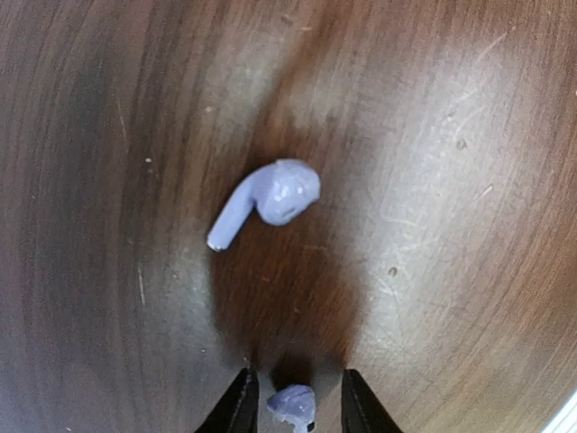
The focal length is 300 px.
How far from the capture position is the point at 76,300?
3.58 inches

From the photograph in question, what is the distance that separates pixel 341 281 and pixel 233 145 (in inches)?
1.96

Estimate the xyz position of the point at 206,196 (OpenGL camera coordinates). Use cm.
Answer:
(-2.5, 0.8, -8.2)

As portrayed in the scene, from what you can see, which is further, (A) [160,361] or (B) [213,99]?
(A) [160,361]

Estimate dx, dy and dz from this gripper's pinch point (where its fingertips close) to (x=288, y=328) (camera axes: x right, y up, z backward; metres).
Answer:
(-0.004, 0.020, 0.000)

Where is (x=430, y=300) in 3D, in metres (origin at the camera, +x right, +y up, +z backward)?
(0.044, -0.025, -0.091)

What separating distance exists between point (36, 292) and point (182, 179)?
0.278 feet

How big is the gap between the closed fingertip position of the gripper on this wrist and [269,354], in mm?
15

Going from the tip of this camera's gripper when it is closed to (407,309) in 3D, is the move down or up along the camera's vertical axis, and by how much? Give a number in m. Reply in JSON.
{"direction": "up", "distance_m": 0.026}

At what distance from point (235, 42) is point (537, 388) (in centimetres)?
19.9

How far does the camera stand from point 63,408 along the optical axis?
0.11m

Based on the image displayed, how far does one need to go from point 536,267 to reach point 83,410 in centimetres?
21.6

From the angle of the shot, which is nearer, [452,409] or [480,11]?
[480,11]

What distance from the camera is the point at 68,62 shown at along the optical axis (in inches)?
2.69

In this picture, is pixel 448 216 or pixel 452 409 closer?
pixel 448 216

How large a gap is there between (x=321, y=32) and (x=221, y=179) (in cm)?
4.9

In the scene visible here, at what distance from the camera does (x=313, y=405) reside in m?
0.09

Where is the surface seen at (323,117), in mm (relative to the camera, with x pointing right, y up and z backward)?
(7, 28, -76)

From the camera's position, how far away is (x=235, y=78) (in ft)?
0.24

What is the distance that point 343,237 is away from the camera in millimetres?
85

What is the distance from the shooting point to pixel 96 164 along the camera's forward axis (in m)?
0.08

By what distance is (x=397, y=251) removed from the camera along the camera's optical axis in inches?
3.40

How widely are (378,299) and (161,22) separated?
0.346 feet

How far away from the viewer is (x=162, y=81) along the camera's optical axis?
72mm

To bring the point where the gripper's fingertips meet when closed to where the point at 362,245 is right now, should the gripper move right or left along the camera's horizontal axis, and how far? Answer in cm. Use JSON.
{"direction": "right", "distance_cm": 1.8}
